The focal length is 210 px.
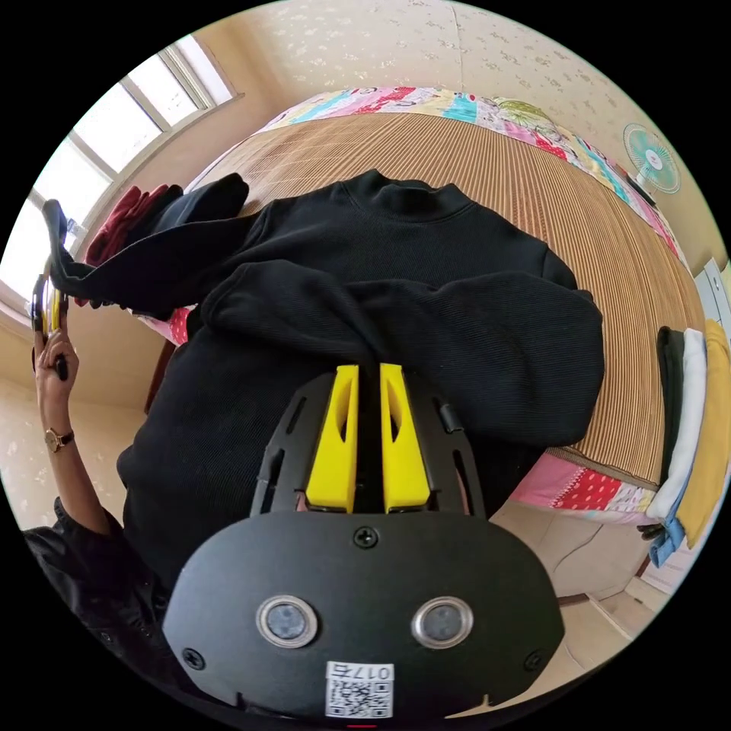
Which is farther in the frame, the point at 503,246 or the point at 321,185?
the point at 321,185

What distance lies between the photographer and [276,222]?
250 millimetres

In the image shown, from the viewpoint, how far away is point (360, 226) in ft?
0.728

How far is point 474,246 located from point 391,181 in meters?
0.173

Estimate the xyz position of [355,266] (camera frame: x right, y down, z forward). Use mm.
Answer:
(-10, -112, 208)

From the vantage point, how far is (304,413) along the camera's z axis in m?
0.087

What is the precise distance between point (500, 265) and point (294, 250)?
0.234 metres

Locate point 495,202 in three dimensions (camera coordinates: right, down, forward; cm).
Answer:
(20.6, -26.7, 23.3)

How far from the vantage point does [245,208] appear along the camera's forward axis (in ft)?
1.081

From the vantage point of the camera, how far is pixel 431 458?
0.230ft

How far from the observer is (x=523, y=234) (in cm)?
19.0

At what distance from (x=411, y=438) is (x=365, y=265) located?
18.9cm

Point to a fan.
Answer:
[651,154]

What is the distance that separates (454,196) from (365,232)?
5.70 inches

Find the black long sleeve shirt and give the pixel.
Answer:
[427, 305]

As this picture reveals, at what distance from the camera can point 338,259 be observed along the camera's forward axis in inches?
8.43

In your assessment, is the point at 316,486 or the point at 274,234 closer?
the point at 316,486

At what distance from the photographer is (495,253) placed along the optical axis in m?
0.192

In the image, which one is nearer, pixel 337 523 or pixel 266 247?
pixel 337 523
